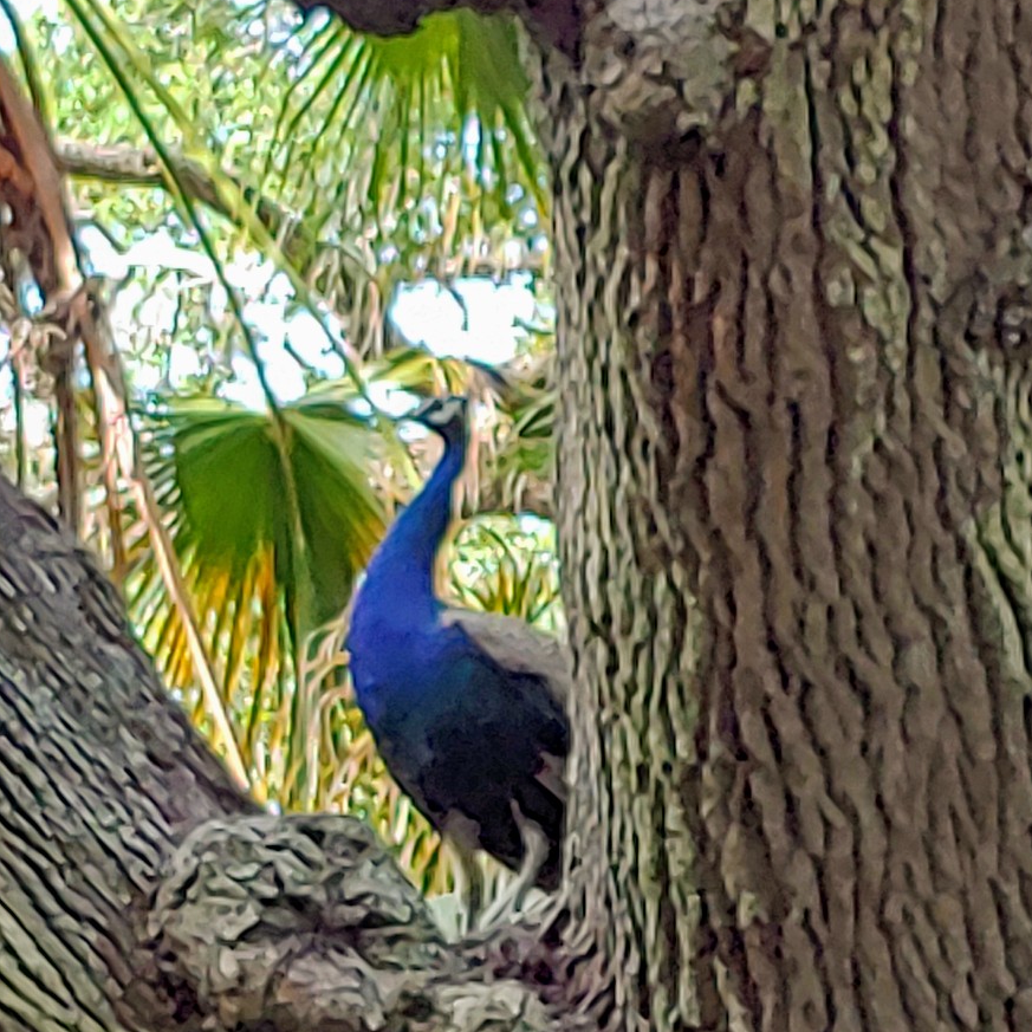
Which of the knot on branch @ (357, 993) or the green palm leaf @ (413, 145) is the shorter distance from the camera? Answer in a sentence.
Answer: It's the knot on branch.
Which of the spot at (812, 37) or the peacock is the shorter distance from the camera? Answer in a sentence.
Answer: It's the spot at (812, 37).
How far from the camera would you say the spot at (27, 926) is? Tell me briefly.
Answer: 290 centimeters.
